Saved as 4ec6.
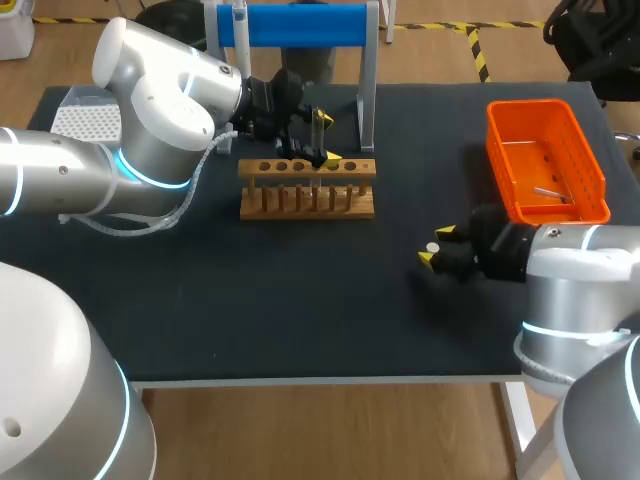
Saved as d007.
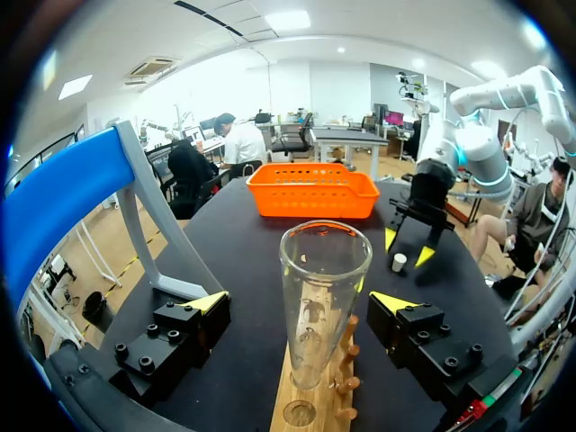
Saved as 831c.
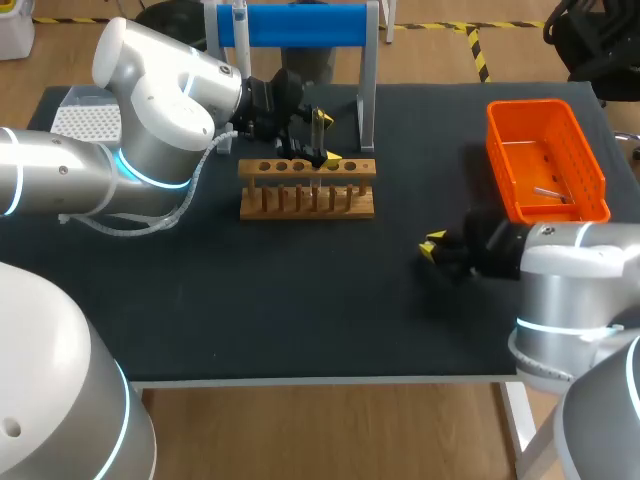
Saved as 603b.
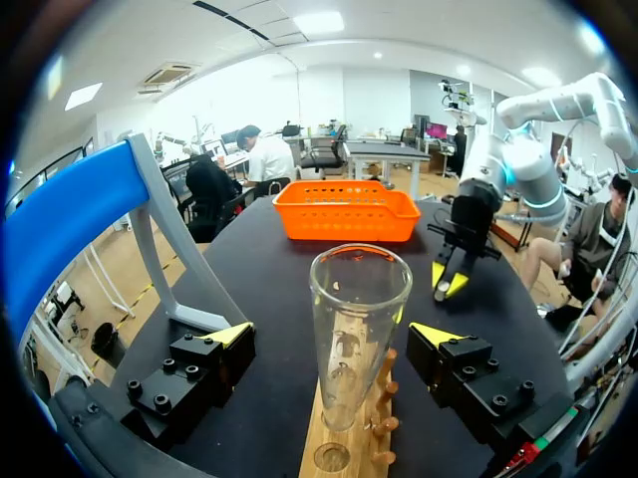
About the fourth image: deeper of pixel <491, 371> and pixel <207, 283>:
pixel <207, 283>
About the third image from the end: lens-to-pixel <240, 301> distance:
0.26 m
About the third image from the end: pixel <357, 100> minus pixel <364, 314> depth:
3.80 m
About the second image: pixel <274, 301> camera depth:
0.26 m
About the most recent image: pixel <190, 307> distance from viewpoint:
0.30 m
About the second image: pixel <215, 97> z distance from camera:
4.13 m
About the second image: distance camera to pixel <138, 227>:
0.20 m
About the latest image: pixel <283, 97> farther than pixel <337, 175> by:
0.52 m
